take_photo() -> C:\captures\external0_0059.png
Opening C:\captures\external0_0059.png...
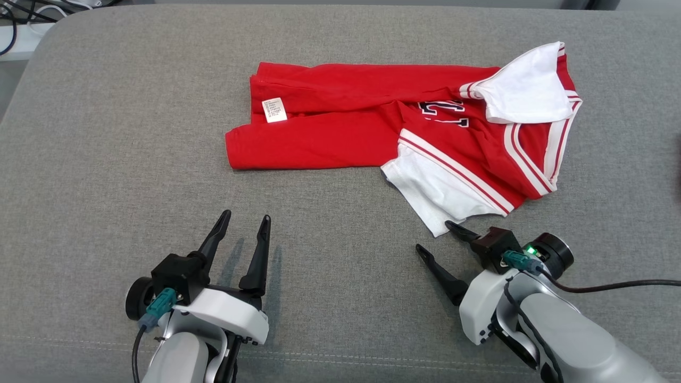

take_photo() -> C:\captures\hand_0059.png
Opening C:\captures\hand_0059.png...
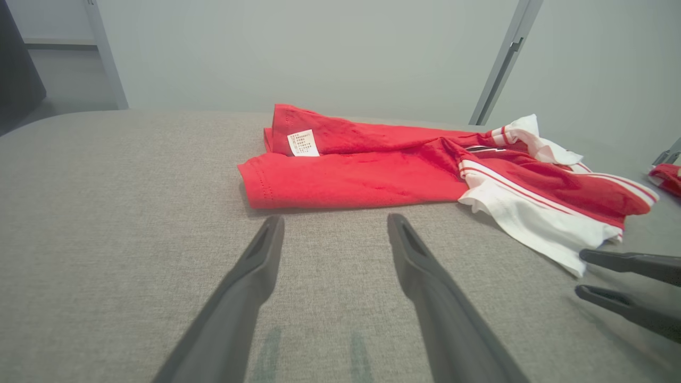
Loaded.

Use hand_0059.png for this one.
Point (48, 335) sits 12.9 cm from the camera.
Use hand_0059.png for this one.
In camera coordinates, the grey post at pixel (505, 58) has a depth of 70.5 cm.
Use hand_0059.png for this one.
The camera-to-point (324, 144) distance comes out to 26.5 cm.
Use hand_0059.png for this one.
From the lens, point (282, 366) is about 13.5 cm away.
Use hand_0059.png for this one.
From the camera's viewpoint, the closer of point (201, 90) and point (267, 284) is point (267, 284).
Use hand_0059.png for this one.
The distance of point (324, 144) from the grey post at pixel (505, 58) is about 71.3 cm.
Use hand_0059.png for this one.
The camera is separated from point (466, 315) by 6.1 cm.
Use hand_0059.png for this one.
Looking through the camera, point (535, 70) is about 74.3 cm away.
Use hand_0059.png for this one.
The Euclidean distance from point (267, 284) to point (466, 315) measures 5.5 cm.
